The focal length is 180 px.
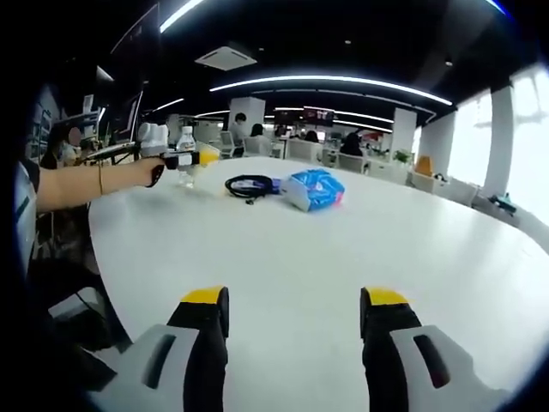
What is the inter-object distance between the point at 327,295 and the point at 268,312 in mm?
69

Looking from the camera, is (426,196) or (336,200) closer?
(336,200)

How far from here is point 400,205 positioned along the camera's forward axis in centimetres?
54.0

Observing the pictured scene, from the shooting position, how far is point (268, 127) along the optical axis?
4.853 meters

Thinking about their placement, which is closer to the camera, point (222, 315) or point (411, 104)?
point (222, 315)

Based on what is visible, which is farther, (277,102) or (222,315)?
(277,102)

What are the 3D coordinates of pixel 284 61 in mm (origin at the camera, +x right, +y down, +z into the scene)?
(-147, -3459, 3240)

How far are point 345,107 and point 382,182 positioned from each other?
4931 millimetres

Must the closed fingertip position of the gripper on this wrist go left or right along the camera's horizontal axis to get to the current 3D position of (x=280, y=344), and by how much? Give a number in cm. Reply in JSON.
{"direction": "left", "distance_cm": 2.0}

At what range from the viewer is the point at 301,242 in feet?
0.939

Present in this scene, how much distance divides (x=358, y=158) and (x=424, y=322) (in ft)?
9.617

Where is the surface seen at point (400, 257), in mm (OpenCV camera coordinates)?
(186, 84, 259)

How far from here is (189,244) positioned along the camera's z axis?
241mm

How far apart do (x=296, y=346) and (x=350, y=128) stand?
570.6cm

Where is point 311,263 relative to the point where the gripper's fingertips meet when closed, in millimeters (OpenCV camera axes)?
(18, 20, 112)

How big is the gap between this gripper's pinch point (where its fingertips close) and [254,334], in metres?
0.072

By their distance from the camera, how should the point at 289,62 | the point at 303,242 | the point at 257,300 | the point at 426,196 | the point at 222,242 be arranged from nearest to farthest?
the point at 257,300
the point at 222,242
the point at 303,242
the point at 426,196
the point at 289,62

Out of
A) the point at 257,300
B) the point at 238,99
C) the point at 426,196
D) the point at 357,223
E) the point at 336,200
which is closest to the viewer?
the point at 257,300

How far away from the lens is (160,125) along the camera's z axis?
29.1 cm

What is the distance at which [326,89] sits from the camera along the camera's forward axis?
4412 mm

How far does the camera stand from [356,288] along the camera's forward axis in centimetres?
19.5

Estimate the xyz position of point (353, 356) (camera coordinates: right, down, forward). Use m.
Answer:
(0.055, 0.129, 0.111)

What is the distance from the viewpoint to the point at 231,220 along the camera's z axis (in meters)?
0.331

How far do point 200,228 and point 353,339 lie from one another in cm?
28.2

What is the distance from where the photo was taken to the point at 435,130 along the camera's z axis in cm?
337.9

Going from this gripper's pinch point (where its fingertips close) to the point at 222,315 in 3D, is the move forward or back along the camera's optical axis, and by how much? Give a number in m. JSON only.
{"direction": "back", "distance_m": 0.047}

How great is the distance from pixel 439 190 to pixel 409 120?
3.033 m
